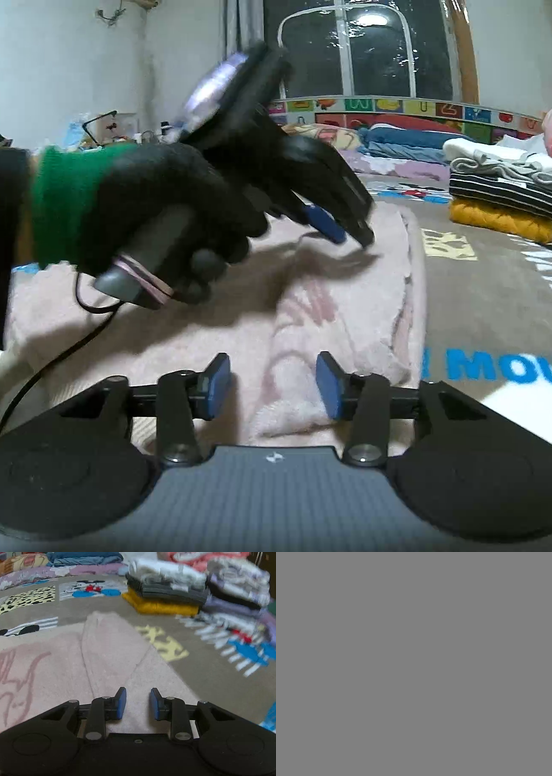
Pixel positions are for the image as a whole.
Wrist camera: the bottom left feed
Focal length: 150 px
what is distance of the bed at (101, 607) to the camera
Roughly is fine. Use a full sentence.
From the look of it, the bed at (101, 607) is 15 inches from the camera.

what is distance of the spot at pixel (15, 593) to the camera
Roughly is fine. Use a full sentence.
From the look of it, the spot at pixel (15, 593) is 21 inches from the camera.

what is distance of the spot at pixel (143, 620) to the camera
Roughly is fine. Use a full sentence.
From the look of it, the spot at pixel (143, 620) is 14 inches from the camera.

what is distance of the spot at pixel (76, 659) to the camera
Roughly is fine. Use a full sentence.
From the look of it, the spot at pixel (76, 659) is 8 inches from the camera.

